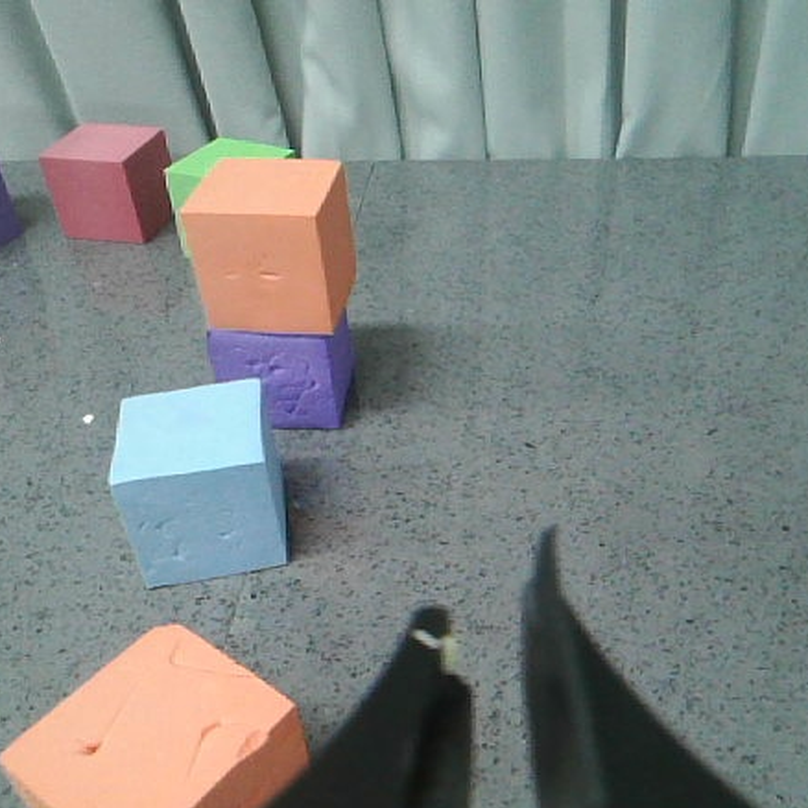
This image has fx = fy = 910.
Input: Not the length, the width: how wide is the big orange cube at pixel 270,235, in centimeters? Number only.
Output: 7.7
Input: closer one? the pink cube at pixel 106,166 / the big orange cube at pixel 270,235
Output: big orange cube
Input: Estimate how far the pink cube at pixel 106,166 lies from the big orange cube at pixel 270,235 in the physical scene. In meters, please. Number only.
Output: 0.262
